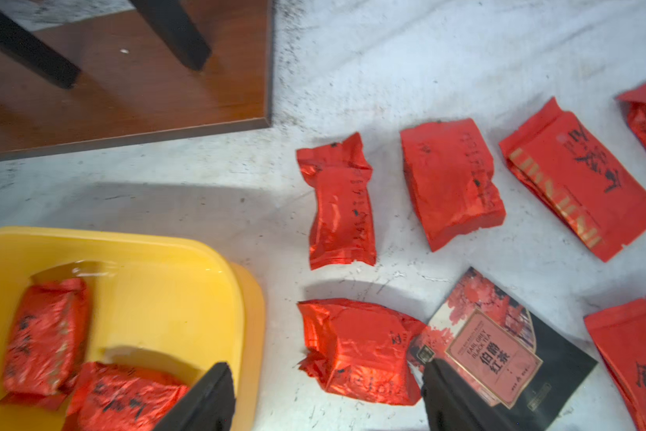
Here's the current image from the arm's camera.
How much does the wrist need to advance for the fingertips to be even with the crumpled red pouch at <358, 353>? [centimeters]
6.2 cm.

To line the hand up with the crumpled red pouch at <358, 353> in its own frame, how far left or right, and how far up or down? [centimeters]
2.1 cm right, 6.5 cm down.

